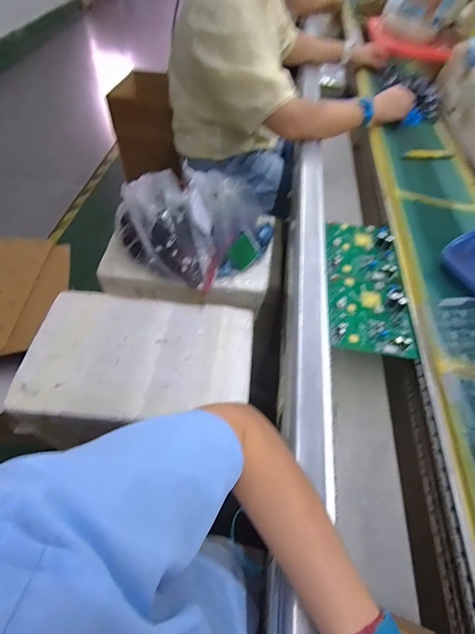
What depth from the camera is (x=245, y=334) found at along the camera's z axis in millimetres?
730

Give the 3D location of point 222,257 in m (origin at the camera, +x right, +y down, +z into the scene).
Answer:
(-0.036, -0.146, 0.797)

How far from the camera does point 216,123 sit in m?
0.90

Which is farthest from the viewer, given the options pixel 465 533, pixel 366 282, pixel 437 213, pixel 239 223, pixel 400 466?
pixel 239 223

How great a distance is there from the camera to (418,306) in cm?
47.2

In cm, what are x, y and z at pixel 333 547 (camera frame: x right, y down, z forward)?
(7.4, 17.8, 25.2)

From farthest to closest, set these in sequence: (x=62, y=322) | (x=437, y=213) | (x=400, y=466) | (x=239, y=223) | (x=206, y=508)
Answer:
(x=239, y=223), (x=62, y=322), (x=437, y=213), (x=400, y=466), (x=206, y=508)

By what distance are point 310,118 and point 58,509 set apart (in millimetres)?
860

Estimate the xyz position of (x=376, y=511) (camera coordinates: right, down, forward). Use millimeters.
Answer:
(182, 253, 426)

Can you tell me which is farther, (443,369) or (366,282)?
(366,282)

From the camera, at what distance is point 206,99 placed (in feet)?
2.82

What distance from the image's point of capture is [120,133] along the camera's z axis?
1.73 meters

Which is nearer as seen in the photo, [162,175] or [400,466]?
[400,466]

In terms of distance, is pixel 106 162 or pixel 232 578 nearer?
pixel 232 578

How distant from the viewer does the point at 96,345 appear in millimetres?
694

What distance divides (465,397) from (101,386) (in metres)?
0.59

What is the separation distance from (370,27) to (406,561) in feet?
5.78

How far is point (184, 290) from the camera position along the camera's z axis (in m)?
0.81

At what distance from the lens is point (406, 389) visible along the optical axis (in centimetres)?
45.8

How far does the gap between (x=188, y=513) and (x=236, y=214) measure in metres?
0.69

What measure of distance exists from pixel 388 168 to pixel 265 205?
1.352 feet

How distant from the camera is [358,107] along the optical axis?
773mm

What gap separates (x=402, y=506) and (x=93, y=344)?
0.61 m
